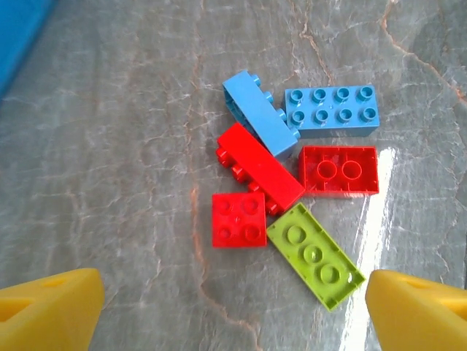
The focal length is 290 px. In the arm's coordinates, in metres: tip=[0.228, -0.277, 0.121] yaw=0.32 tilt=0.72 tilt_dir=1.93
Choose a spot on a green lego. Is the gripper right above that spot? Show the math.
Green lego: at (326, 270)
Going straight down, the gripper lands at: (241, 267)
Gap right in the image ≈ 0.056 m
Gap up in the image ≈ -0.002 m
Image right, in the arm's axes = (cos(yaw), sin(yaw)) = (cos(0.32), sin(0.32)) = (0.949, 0.315)
Image up, in the arm's axes = (-sin(yaw), cos(yaw)) = (-0.315, 0.949)
Move = gap right × image right + gap up × image up = 0.056 × (0.949, 0.315) + (-0.002) × (-0.315, 0.949) = (0.054, 0.016) m
Target = tip + move = (0.228, -0.277) + (0.054, 0.016) = (0.282, -0.261) m
Distance to move = √(0.054² + 0.016²) = 0.056 m
Lined up (within 0.02 m)? 0.056 ≥ 0.02, so no
